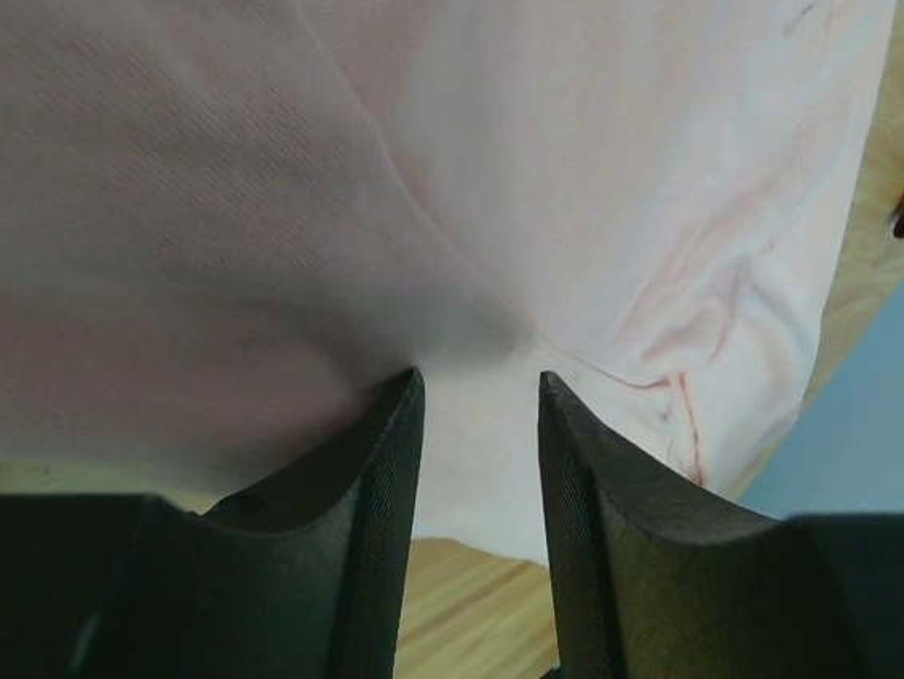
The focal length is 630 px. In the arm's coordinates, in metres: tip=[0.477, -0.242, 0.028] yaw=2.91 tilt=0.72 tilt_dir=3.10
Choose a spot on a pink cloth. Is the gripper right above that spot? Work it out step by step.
Pink cloth: at (293, 155)
Spot straight below the gripper: (458, 366)
Offset right in the image ≈ -0.030 m
Offset up in the image ≈ 0.070 m
Image right, in the arm's axes = (cos(yaw), sin(yaw)) = (cos(2.91), sin(2.91)) = (-0.973, 0.230)
Image up, in the arm's axes = (-sin(yaw), cos(yaw)) = (-0.230, -0.973)
Move = offset right * image right + offset up * image up = -0.030 * (-0.973, 0.230) + 0.070 * (-0.230, -0.973) = (0.013, -0.075) m
Target = tip + move = (0.477, -0.242) + (0.013, -0.075) = (0.490, -0.317) m
Length of the move = sqrt(0.013^2 + (-0.075)^2) = 0.076 m
Lined up (within 0.02 m)? 0.076 >= 0.02, so no
